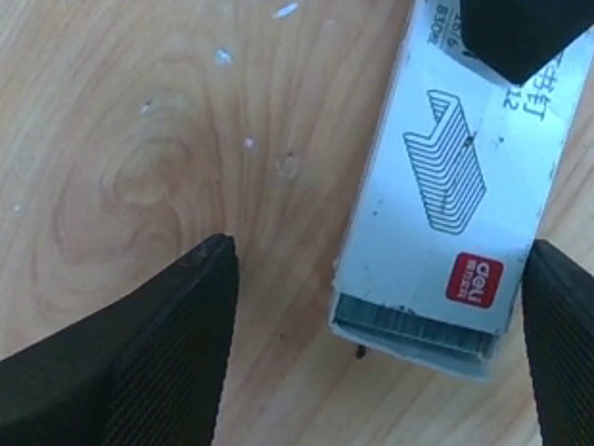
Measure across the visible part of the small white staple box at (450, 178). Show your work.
Actual size ~ 3.0 cm
Edges: (373, 155), (545, 207)
Apparent size = sqrt((545 - 373)**2 + (207 - 155)**2) = 180 px
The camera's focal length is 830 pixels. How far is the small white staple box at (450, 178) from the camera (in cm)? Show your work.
Depth = focal length * actual size / apparent size = 830 * 3.0 / 180 = 13.8 cm
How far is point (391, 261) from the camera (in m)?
0.139
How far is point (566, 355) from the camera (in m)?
0.113
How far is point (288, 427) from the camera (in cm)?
15.8
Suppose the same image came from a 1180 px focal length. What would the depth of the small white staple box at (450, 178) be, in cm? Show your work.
Depth = focal length * actual size / apparent size = 1180 * 3.0 / 180 = 19.7 cm
